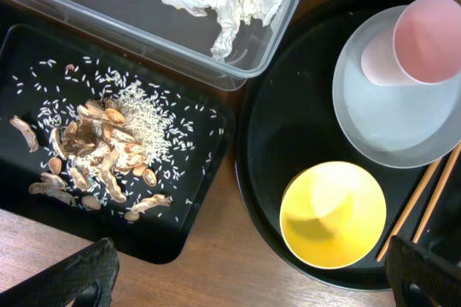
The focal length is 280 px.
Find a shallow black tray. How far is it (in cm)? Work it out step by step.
Position in the image: (149, 239)
Opposite edges: (41, 222), (113, 53)
Span in the image = √((113 − 41)² + (222 − 53)²) = 184 px
Physical span ≈ 19.5 cm
Distance from the camera = focal length × physical span ÷ span in the image = 280 × 19.5 ÷ 184 = 29.7 cm
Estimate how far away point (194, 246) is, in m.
0.336
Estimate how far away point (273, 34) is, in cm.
22.2
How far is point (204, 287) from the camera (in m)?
0.344
